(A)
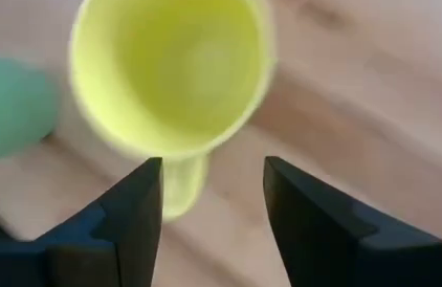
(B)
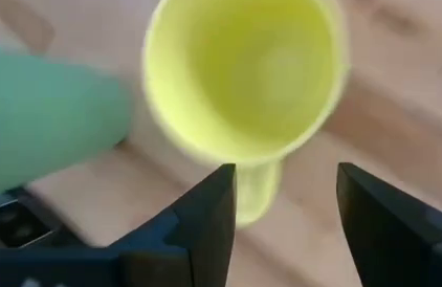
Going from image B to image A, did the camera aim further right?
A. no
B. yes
B. yes
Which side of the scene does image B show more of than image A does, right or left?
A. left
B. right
A. left
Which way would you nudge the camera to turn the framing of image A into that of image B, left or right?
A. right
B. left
B. left
